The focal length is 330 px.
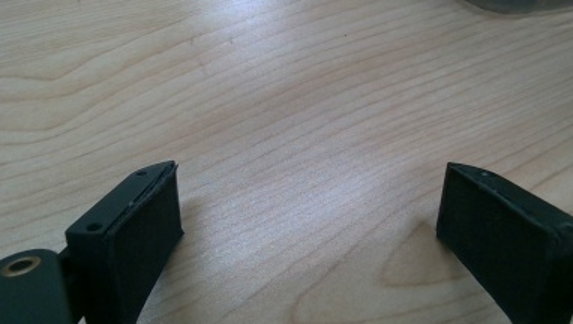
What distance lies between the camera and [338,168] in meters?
0.111

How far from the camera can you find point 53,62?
132mm

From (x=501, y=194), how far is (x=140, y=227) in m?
0.078

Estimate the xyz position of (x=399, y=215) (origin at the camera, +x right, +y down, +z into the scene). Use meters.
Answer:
(0.036, 0.017, 0.103)

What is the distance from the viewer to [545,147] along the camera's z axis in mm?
116

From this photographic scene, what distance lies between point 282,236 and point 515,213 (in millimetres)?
59

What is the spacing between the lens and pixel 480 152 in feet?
0.376

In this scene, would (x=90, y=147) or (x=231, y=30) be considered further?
(x=231, y=30)

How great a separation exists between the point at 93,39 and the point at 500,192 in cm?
15.9

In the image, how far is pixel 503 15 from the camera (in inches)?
5.89

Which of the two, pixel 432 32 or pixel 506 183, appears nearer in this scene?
pixel 506 183

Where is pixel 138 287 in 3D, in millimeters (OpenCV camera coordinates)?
(-32, 27, 68)

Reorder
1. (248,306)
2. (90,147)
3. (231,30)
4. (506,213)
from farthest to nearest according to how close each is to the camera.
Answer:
1. (231,30)
2. (90,147)
3. (248,306)
4. (506,213)

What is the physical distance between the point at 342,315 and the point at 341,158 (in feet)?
0.163

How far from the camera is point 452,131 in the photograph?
0.119 meters

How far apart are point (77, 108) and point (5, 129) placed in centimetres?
2.6

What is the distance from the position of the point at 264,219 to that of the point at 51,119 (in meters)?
0.089

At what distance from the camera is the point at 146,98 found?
0.124 meters

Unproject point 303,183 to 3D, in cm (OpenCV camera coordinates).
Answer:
(0.6, 0.7, 10.8)

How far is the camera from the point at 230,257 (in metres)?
0.096

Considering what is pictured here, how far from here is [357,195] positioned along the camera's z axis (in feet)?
0.349

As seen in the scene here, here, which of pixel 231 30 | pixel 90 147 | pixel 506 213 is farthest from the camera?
pixel 231 30

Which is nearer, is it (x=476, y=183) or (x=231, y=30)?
(x=476, y=183)
